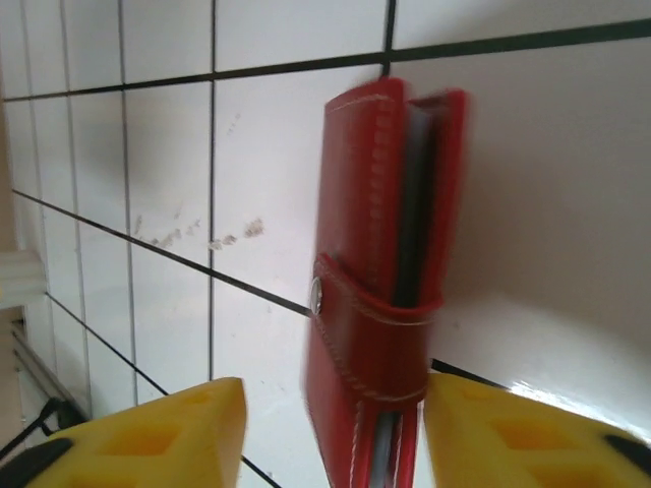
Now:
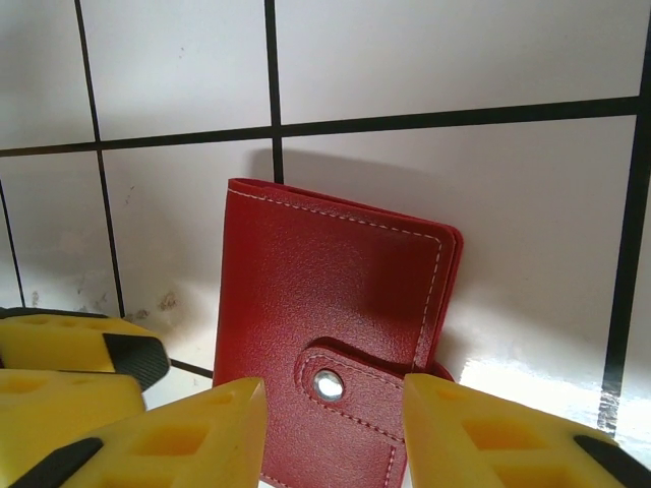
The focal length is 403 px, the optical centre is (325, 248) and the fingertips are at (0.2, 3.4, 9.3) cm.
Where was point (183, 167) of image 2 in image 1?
[290, 93]
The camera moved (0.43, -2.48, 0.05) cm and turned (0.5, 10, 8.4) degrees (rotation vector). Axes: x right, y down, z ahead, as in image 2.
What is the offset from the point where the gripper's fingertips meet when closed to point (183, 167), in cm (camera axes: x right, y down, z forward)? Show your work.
Same point in image 1: (290, 93)
Lens distortion: small
Corrected for the turn = (290, 93) rotated by (-0.5, -10, -8.4) degrees = (195, 104)
Parallax in y = 104 - 167 = -63 px
Pixels from centre = 104 - 248 = -144 px
Depth = (focal length * move down - pixels from centre * move ahead) / parallax = (403 * (-2.48) - (-144) * 0.05) / (-63) = (-999.44 - (-7.2)) / (-63) = -992.24 / (-63) = 15.7 cm
Right of the camera = (x - centre x) * depth / focal length = (183 - 325) * 15.7 / 403 = -5.5 cm
Down from the camera = (y - centre y) * depth / focal length = (167 - 248) * 15.7 / 403 = -3.2 cm
Offset = (right, down, depth) - fingertips = (-5.5, -3.2, 15.7) - (0.2, 3.4, 9.3) = (-5.7, -6.6, 6.4) cm
Between the fingers? no
